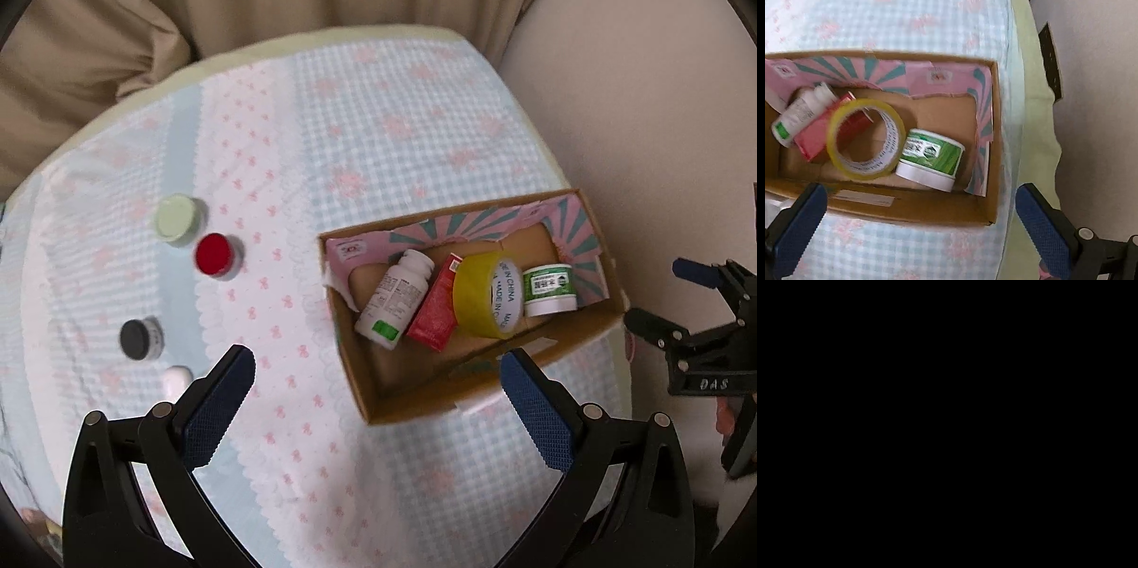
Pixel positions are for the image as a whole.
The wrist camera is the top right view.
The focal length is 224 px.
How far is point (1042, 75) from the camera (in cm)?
34.1
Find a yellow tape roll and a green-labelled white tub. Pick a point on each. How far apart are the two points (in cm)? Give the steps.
Yellow tape roll: pixel (865, 138), depth ≈ 29.9 cm
Green-labelled white tub: pixel (931, 159), depth ≈ 22.9 cm
Offset in the image plane ≈ 8.7 cm
Depth offset = 29.9 − 22.9 = 7.0 cm
Distance = √(offset in the image plane² + depth offset²) = √(8.7² + 7.0²) = 11.2 cm
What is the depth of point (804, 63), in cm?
25.2
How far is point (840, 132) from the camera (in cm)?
25.4
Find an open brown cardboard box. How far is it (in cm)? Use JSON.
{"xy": [862, 205], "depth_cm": 20.6}
